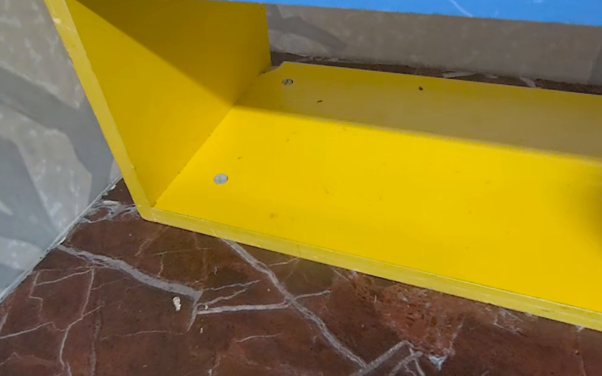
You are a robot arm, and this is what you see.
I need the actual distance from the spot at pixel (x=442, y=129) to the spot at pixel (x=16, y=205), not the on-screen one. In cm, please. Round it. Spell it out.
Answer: thirty-one centimetres
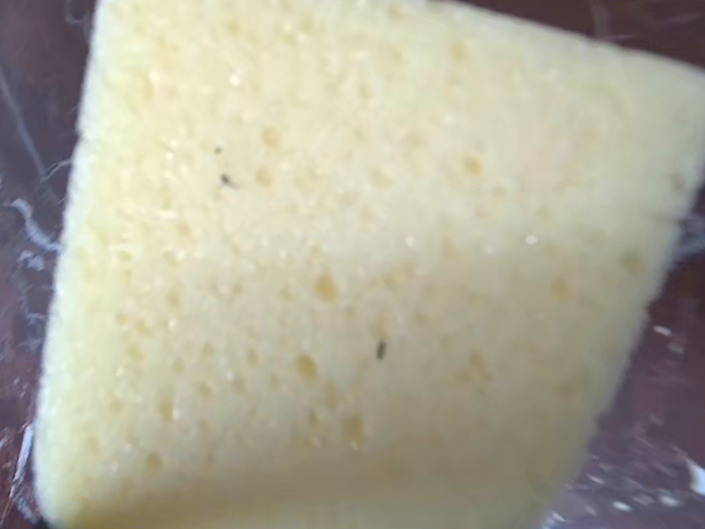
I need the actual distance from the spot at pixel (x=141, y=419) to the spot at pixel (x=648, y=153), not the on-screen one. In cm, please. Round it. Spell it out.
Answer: seven centimetres
